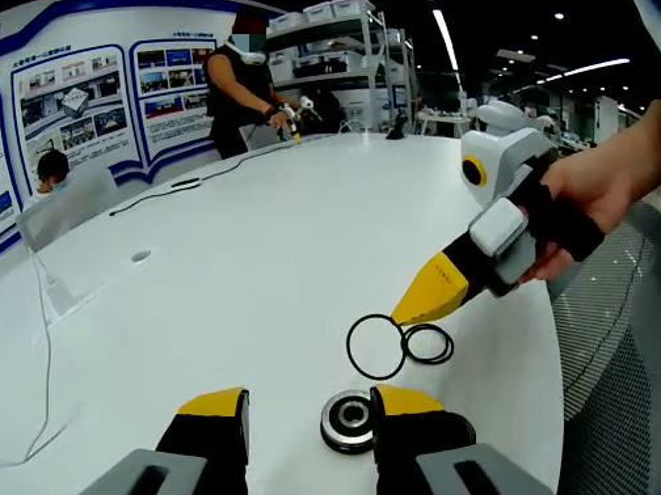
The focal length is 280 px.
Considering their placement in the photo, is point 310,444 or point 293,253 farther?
point 293,253

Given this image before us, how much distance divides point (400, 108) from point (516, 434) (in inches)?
153.89

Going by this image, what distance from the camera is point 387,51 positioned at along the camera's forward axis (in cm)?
222.6

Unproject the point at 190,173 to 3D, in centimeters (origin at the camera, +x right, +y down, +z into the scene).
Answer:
(-58.2, -32.1, 104.0)

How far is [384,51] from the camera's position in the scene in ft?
7.402

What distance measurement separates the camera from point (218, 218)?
1.743 ft

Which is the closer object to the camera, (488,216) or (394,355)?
(488,216)

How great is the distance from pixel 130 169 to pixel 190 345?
7.058 ft

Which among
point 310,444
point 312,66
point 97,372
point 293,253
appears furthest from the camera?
point 312,66

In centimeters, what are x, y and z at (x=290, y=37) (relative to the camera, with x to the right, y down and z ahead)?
(-33.0, -204.9, 211.0)

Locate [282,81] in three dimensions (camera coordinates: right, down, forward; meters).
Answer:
(-0.416, -1.576, 2.268)

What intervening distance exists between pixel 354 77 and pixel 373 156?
163.6 centimetres

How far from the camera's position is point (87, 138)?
4.193 feet

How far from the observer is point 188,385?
0.193 meters

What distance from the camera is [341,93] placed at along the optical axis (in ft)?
9.415

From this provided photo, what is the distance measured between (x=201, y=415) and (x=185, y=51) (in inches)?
108.23

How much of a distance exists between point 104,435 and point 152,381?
0.075m

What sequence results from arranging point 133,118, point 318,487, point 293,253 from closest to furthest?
point 318,487 < point 293,253 < point 133,118

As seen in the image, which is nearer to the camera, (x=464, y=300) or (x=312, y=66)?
(x=464, y=300)

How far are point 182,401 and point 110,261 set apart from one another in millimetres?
384

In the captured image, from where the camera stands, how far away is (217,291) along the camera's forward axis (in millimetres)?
313

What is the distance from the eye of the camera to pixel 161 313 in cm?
27.8

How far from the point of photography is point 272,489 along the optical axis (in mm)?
122
